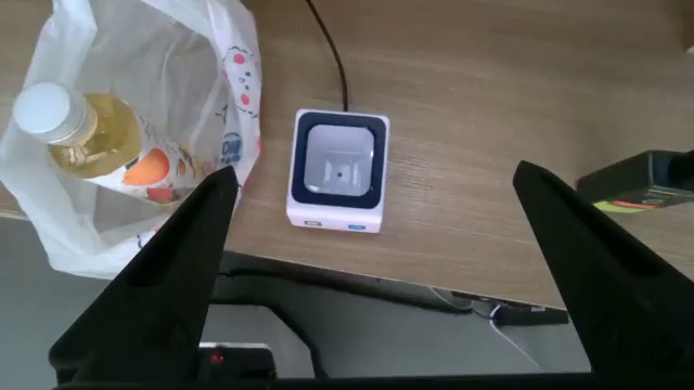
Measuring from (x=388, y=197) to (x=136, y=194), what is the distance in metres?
0.263

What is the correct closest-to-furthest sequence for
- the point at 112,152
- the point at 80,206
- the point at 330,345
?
the point at 112,152, the point at 80,206, the point at 330,345

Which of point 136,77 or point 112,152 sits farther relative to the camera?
point 136,77

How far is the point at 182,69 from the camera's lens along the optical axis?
0.424 meters

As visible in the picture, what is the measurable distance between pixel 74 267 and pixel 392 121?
0.371 metres

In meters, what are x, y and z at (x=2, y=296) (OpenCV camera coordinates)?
(-1.045, 0.316, 1.062)

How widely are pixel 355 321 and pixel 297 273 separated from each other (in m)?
0.228

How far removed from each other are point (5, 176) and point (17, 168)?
1.1cm

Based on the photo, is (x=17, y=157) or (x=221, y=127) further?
(x=221, y=127)

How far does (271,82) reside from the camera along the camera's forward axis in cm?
43.8

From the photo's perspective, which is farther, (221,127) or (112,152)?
(221,127)

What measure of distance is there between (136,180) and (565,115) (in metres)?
0.483

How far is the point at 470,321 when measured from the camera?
107.7cm

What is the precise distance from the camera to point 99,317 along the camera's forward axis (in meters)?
0.069

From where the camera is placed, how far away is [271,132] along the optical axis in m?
0.423

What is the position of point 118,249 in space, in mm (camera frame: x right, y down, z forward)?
(-195, 49, 300)

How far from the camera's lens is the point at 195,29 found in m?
0.350

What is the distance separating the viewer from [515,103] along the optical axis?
1.448 feet

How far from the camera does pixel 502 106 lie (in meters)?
0.440

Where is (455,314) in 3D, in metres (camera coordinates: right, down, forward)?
(0.337, 0.375, 1.081)

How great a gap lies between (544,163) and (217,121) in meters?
0.395

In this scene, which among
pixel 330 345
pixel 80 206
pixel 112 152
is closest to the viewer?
pixel 112 152

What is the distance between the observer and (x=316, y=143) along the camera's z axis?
0.355 metres
